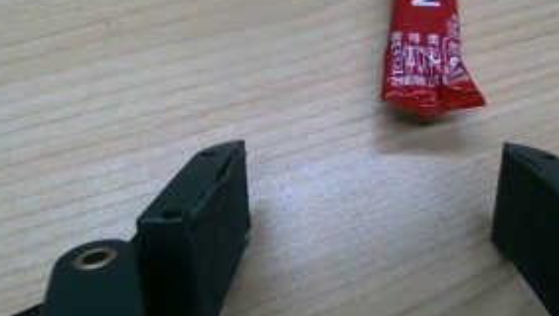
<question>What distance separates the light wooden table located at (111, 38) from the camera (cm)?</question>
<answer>14.7 centimetres</answer>
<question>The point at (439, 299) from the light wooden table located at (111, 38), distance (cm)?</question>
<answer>12.7 centimetres</answer>
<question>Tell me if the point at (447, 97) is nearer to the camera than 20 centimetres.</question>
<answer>yes</answer>
